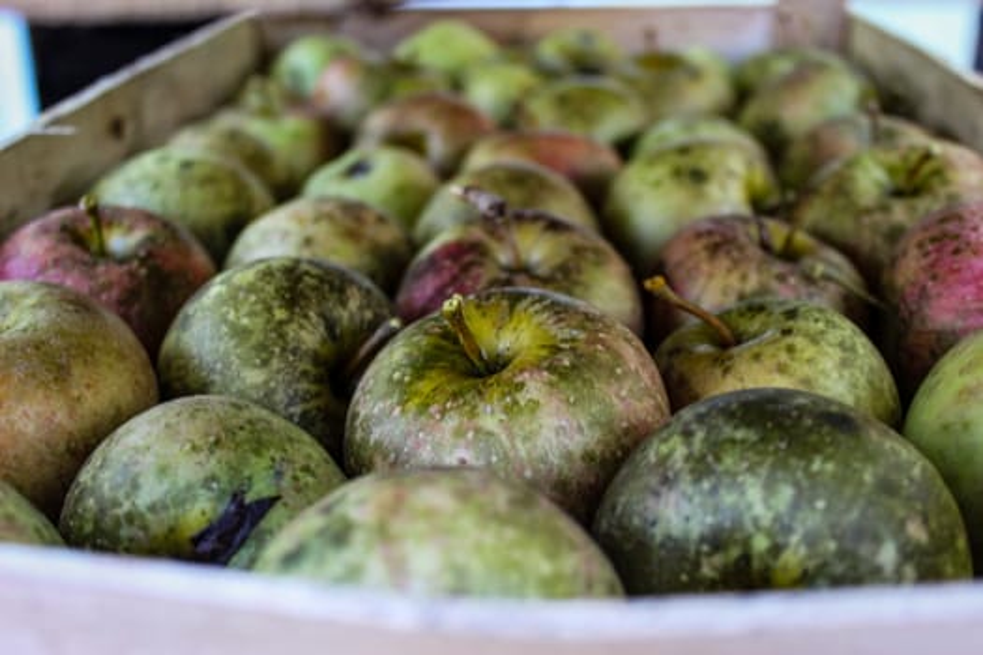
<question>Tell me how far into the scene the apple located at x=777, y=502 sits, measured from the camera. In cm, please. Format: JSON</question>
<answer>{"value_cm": 36.9}</answer>
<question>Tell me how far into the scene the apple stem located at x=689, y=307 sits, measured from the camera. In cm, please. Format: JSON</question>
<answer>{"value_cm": 45.9}</answer>
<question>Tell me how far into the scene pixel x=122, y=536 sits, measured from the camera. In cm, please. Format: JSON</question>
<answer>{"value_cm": 39.4}</answer>
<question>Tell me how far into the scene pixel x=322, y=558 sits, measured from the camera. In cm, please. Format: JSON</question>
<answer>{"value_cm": 33.5}</answer>
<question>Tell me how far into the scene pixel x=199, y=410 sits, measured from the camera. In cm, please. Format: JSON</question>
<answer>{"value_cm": 41.1}</answer>
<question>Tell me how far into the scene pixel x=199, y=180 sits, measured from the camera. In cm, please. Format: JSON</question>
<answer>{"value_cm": 60.9}</answer>
